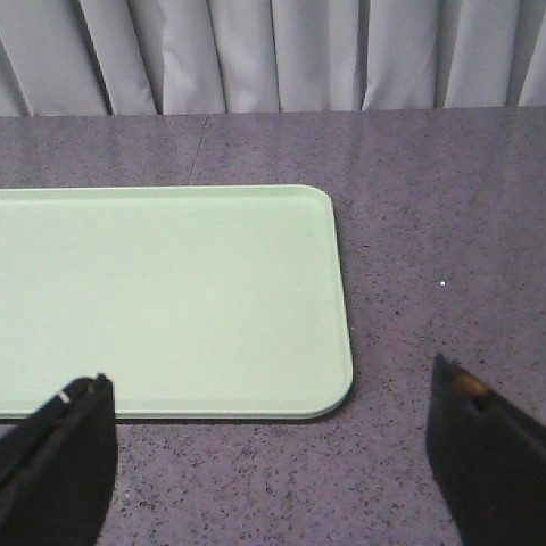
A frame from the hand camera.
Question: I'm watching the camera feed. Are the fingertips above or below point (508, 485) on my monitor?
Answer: In the frame, the fingertips are above point (508, 485).

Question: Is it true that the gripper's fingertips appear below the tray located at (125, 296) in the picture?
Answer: Yes.

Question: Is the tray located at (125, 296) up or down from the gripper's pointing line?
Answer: It's down.

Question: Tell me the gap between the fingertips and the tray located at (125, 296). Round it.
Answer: 13 inches in a straight line.

